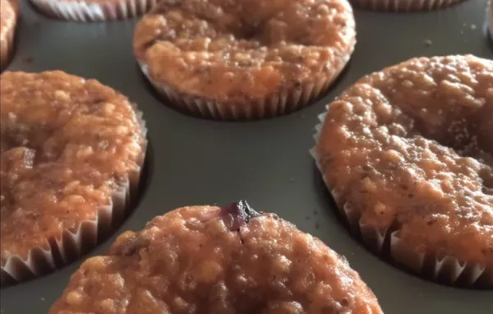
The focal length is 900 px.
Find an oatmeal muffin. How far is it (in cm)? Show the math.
Location: (417, 165)
Edge pixels: (398, 65), (442, 280)
Span in pixels = sqrt((442 - 398)^2 + (280 - 65)^2) = 219 px
Actual span: about 5.9 cm
Distance from the camera = focal length * actual span / span in pixels = 900 * 5.9 / 219 = 24.2 cm
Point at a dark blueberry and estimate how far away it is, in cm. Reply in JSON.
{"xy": [238, 214], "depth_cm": 22.1}
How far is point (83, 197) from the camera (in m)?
0.25
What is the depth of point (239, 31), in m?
0.29
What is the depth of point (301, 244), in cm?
21.7
